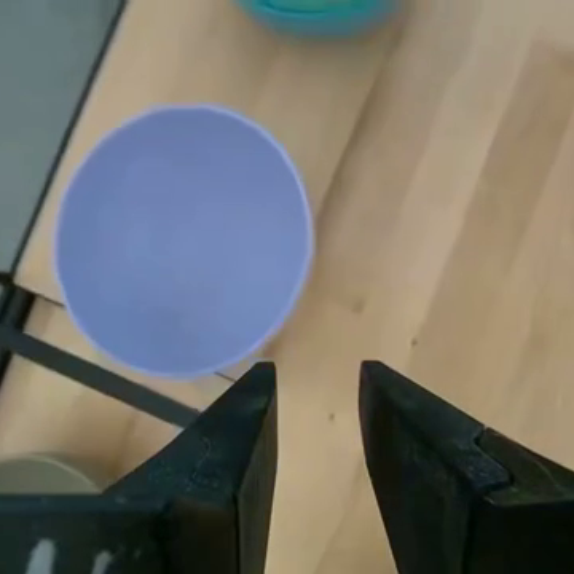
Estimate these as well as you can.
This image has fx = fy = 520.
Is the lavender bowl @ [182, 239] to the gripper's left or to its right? left
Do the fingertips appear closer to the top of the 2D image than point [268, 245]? no
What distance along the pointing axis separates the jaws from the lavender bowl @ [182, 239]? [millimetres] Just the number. 213
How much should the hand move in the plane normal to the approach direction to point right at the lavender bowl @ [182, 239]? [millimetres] left: 70, down: 24
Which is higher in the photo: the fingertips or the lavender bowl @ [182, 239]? the lavender bowl @ [182, 239]
